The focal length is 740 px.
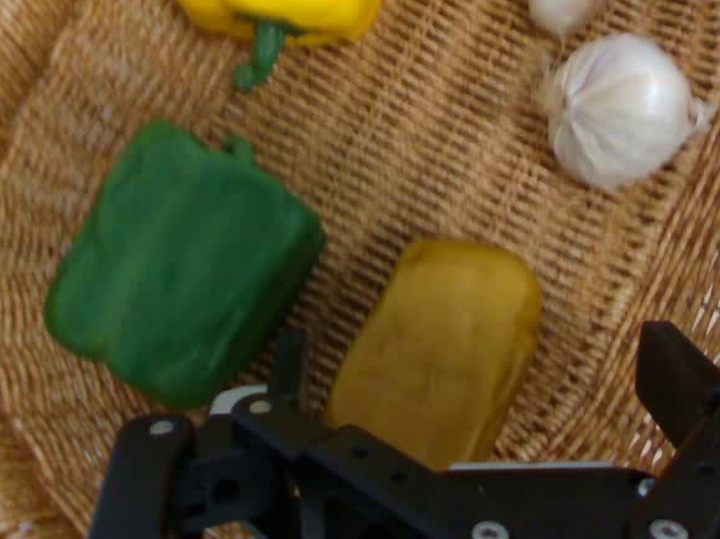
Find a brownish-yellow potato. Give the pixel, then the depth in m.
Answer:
(440, 343), 0.221 m

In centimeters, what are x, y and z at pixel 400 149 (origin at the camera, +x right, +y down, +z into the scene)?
(1.6, -4.6, 28.5)

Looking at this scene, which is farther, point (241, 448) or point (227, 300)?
point (227, 300)

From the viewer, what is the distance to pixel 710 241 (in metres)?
0.267

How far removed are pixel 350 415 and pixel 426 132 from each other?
0.119m

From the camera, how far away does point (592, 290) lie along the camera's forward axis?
27.0cm

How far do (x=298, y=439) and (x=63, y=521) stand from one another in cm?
13.9

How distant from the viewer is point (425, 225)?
11.00 inches

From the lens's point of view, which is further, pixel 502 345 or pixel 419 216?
pixel 419 216

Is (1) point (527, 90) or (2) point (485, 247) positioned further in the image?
(1) point (527, 90)

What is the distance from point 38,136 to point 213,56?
0.071 m

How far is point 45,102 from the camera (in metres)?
0.254

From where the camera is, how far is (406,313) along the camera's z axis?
0.224 m

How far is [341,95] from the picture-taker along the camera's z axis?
0.950ft

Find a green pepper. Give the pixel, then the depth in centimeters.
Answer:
(182, 269), 22.1 centimeters

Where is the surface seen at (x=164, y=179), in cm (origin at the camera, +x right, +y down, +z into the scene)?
(-5.9, -2.7, 22.4)

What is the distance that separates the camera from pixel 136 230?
22.3 centimetres

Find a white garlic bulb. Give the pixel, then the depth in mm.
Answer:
(620, 105), 238 mm

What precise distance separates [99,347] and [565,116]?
166 millimetres

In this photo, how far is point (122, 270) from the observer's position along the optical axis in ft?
0.728
